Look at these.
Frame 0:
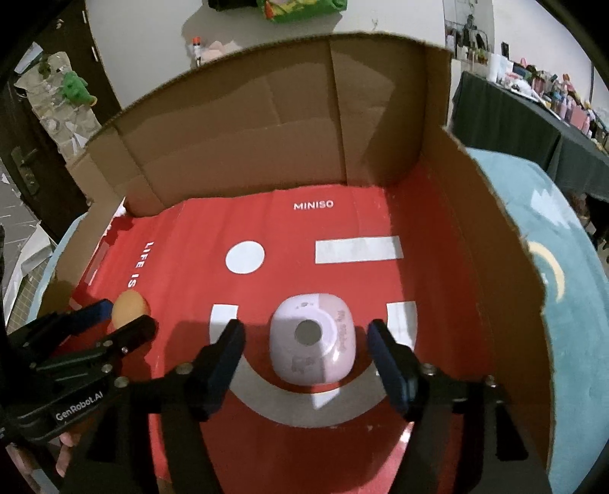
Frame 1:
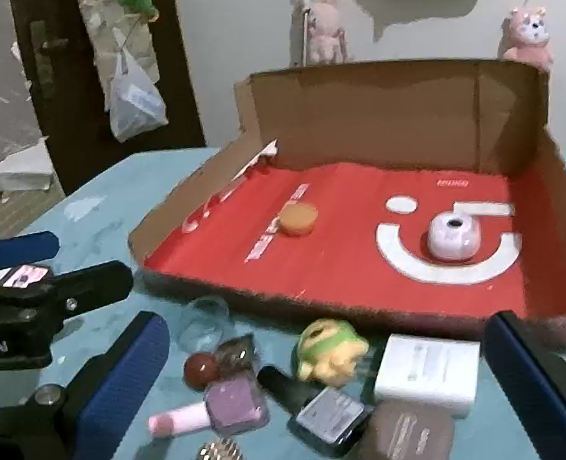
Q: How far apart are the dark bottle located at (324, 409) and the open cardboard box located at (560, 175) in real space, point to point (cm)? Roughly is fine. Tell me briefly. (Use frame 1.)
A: Just about 26 centimetres.
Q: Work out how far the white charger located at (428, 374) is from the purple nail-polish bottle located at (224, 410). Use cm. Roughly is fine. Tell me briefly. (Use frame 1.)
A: About 12 centimetres.
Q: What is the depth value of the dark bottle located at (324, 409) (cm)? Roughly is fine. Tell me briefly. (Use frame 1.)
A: It's 20 centimetres away.
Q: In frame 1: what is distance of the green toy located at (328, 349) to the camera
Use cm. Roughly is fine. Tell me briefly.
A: Estimated at 22 centimetres.
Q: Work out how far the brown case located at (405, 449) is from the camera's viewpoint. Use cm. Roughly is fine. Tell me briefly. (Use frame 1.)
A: Roughly 17 centimetres.
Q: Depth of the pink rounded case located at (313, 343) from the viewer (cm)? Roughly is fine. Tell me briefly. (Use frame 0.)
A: Maybe 11 centimetres.
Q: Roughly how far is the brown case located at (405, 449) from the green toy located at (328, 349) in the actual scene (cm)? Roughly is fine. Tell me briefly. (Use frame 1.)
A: Around 8 centimetres, point to point.
